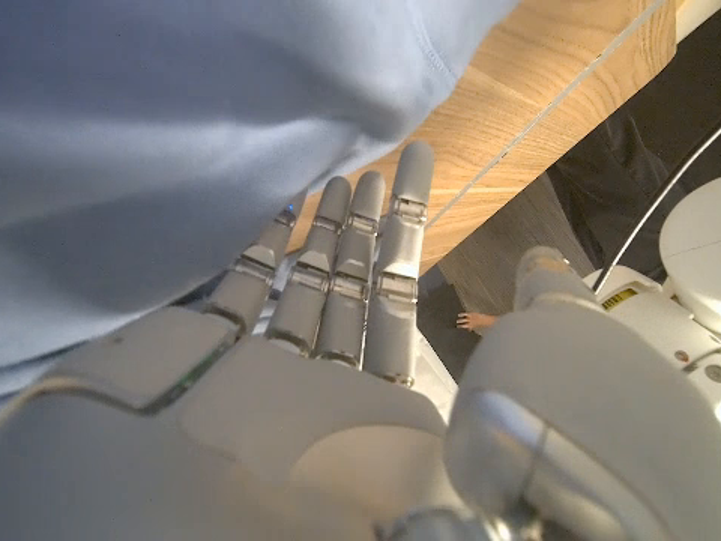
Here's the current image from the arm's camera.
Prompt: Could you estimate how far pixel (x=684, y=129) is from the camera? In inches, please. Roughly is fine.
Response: 32

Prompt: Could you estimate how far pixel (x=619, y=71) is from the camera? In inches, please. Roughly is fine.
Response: 15

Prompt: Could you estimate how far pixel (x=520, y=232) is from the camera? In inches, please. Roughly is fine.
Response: 61

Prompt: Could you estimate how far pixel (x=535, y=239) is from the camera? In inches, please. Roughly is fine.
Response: 60

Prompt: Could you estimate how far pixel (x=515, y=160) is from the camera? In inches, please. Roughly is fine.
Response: 17

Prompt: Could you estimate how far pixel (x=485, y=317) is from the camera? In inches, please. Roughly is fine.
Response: 60

